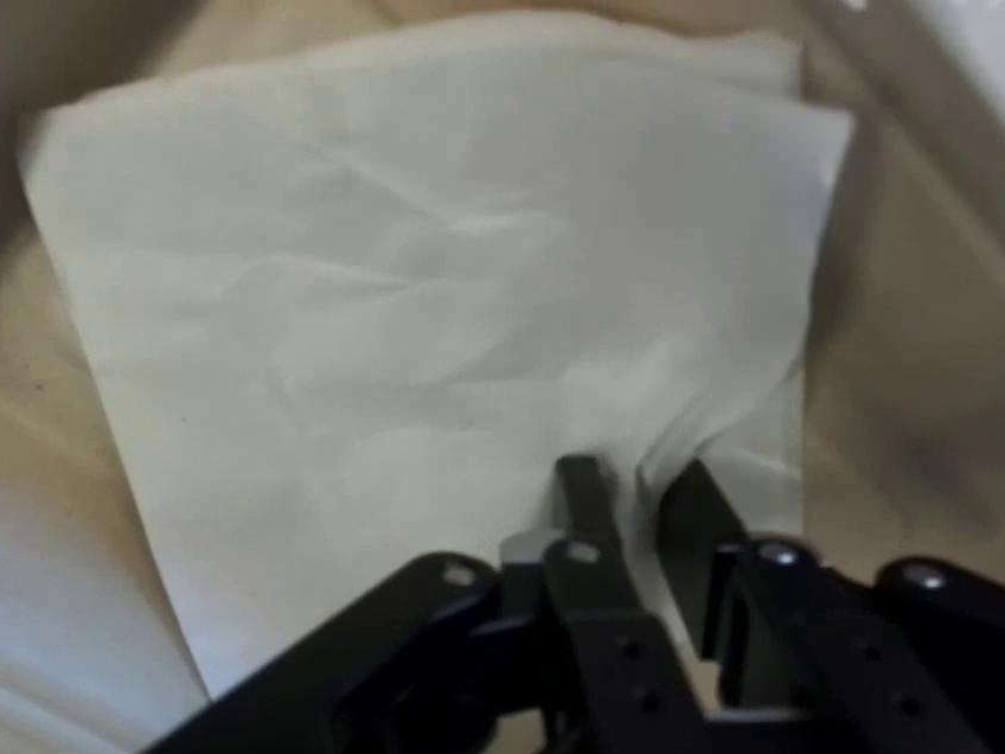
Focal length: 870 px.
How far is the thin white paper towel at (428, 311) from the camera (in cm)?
14.7
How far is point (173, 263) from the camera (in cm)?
15.1
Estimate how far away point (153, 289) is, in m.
0.153
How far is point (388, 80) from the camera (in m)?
0.138
